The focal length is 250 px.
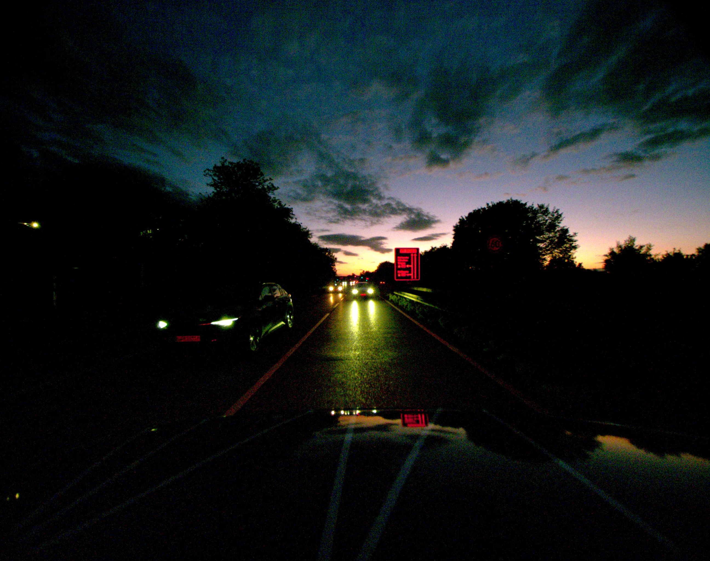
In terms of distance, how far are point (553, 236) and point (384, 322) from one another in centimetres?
3147

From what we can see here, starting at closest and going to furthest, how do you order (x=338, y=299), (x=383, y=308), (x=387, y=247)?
(x=383, y=308) < (x=338, y=299) < (x=387, y=247)

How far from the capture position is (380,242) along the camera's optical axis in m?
24.9

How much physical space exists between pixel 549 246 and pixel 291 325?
2899 cm

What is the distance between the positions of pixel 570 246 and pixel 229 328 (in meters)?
32.5

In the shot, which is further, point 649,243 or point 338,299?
point 649,243

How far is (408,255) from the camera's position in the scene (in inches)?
987

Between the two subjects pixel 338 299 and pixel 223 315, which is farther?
pixel 338 299

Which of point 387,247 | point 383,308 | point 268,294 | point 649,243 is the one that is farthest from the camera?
point 649,243

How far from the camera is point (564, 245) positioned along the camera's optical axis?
25572mm

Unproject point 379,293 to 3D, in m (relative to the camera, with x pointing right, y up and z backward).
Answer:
(2.81, -1.25, -30.13)

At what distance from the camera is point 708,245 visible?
55.2 m

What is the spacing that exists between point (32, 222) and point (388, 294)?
3149 cm

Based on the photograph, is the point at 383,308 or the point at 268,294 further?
the point at 383,308

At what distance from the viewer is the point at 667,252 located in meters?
48.5

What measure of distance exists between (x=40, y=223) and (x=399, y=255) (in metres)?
32.5

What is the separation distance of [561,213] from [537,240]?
404cm

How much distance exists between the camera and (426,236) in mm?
24983

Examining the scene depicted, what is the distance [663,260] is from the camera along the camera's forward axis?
47089 millimetres

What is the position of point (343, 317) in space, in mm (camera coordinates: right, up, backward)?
(-596, -1590, -11673)

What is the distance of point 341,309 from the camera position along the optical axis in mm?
14782

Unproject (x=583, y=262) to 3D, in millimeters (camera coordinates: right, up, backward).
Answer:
(55545, 4964, -60848)

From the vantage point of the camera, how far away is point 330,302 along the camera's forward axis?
1937cm
